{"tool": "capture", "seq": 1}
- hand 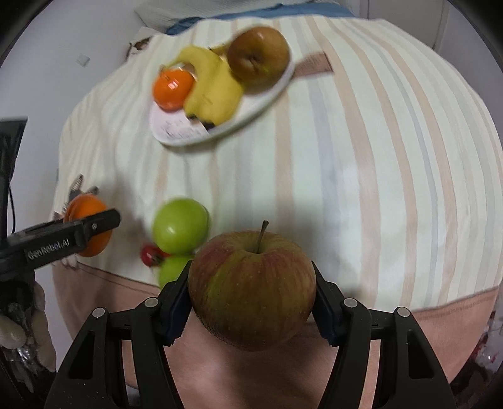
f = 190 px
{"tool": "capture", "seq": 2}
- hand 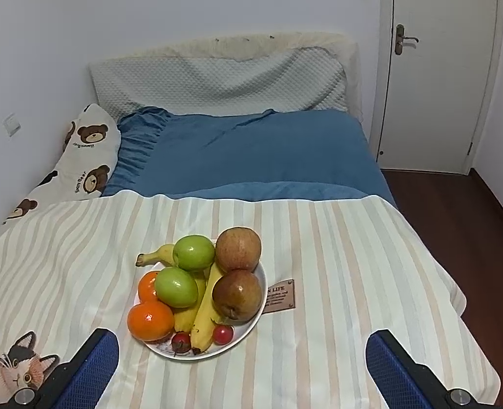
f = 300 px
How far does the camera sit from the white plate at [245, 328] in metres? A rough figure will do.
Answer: Somewhere near 0.35 meters.
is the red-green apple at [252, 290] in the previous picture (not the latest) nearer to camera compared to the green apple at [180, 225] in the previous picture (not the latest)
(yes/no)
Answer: Yes.
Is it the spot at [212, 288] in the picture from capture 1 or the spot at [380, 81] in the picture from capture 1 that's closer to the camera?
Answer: The spot at [212, 288] in the picture from capture 1.
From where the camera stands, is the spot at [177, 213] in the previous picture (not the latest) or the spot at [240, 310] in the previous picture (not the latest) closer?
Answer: The spot at [240, 310] in the previous picture (not the latest) is nearer the lens.
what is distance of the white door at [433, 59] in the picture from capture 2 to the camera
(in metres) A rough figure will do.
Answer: I'd estimate 1.42 meters.
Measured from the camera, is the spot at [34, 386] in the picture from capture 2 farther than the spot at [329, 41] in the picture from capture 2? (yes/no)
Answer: No.
